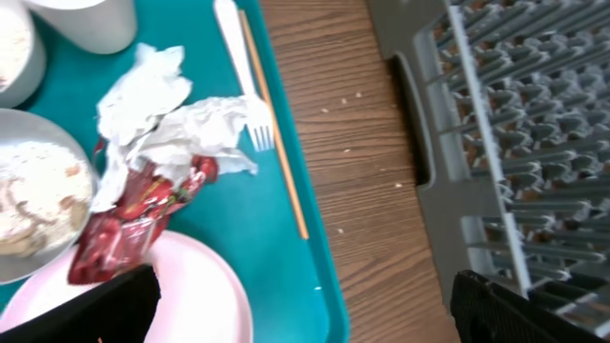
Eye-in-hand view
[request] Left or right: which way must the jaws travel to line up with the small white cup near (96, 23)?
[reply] I'd say left.
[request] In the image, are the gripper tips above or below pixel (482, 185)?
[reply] In the image, the gripper tips are below pixel (482, 185).
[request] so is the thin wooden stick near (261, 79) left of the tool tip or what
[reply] Yes
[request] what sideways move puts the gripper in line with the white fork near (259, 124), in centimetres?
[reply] About 4.5 cm to the left, I think.
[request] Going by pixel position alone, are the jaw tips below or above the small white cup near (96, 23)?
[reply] In the picture, the jaw tips are below the small white cup near (96, 23).
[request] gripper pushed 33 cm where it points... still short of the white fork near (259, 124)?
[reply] No
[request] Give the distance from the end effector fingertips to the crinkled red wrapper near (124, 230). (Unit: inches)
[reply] That's about 7.1 in.
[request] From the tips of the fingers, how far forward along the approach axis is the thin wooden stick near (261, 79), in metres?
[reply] 0.249 m.
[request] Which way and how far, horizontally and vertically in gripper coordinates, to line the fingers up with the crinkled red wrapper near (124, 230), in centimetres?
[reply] The gripper should go 12.9 cm to the left and 6.2 cm down.
